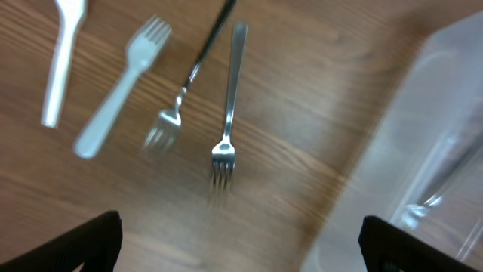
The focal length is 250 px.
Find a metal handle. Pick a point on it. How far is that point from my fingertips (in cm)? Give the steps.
Where the fingertips would meet: pixel (239, 223), depth ≈ 9.5 cm
Metal handle: pixel (240, 30), depth ≈ 24.4 cm
Forward = object depth - fingertip depth = 24.4 - 9.5 = 14.9 cm
Right of the fingertips ≈ -0.1 cm
Down from the fingertips ≈ -13.9 cm
Straight-line distance = sqrt(forward^2 + right^2 + down^2) = sqrt(14.9^2 + (-0.1)^2 + (-13.9)^2) = 20.4 cm
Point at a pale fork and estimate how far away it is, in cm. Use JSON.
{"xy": [61, 64], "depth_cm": 24.0}
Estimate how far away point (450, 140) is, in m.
0.264
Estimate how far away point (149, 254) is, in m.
0.270
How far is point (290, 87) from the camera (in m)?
0.252
